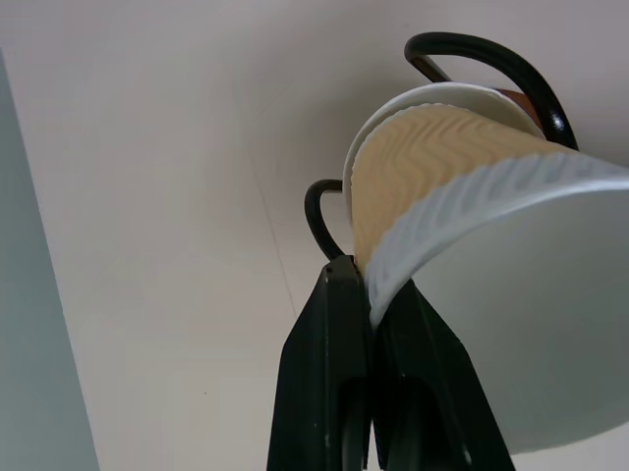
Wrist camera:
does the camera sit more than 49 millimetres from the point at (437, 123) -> yes
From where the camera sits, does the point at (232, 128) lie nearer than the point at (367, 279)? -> no
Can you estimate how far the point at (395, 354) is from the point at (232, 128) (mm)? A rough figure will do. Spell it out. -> three hundred twenty-four millimetres
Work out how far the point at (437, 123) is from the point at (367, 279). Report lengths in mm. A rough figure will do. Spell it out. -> fifty-four millimetres
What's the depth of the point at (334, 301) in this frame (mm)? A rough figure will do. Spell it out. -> sixty-nine millimetres
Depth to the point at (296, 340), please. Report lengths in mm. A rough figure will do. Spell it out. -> sixty-six millimetres
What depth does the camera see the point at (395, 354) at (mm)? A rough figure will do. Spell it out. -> sixty-two millimetres
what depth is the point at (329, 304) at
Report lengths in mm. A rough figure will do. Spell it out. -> sixty-eight millimetres
